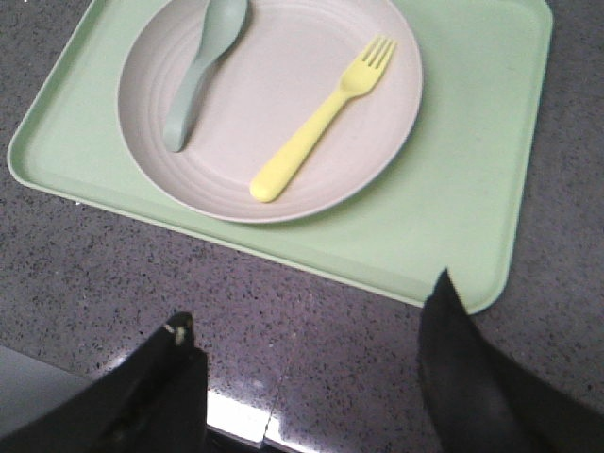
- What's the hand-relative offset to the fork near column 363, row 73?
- Right 1.8 inches, up 1.9 inches and forward 11.1 inches.
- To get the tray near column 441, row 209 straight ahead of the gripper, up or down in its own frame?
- Down.
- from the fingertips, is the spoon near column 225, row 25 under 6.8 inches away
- No.
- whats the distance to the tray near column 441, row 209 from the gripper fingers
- About 9.1 inches.
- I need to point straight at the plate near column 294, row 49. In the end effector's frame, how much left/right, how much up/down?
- Left 0.3 inches and up 2.5 inches.
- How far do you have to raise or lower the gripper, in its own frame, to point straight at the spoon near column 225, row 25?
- Up 3.2 inches.
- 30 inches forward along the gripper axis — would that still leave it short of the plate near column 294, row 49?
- No.
